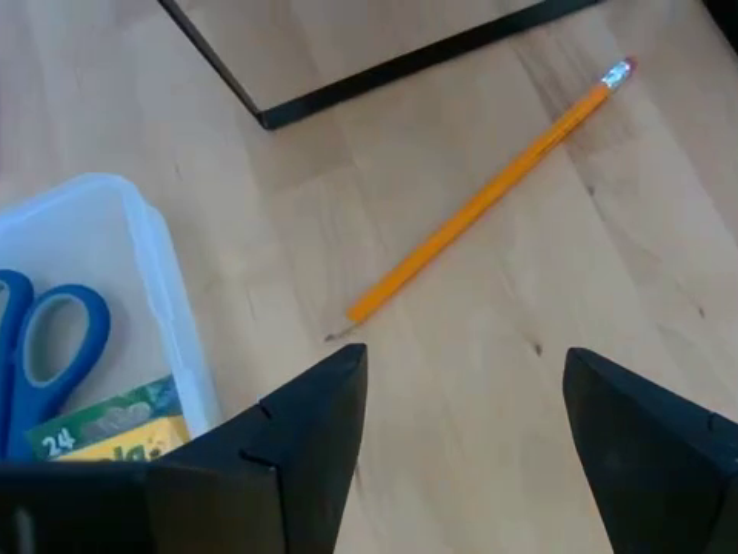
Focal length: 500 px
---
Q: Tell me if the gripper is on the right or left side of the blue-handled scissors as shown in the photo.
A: Right.
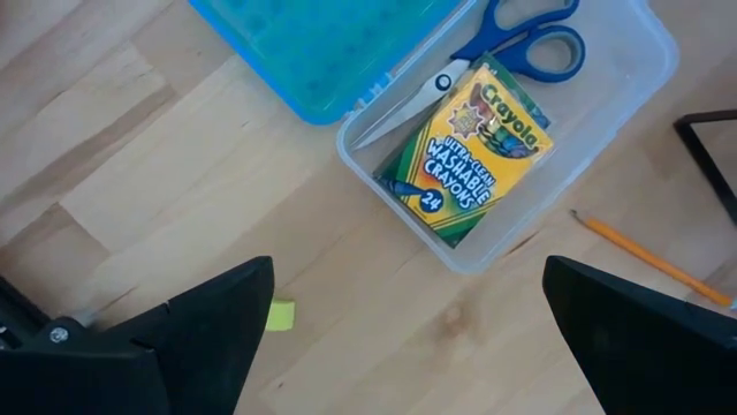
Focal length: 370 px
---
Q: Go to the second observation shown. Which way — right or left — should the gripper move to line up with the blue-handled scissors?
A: Right.
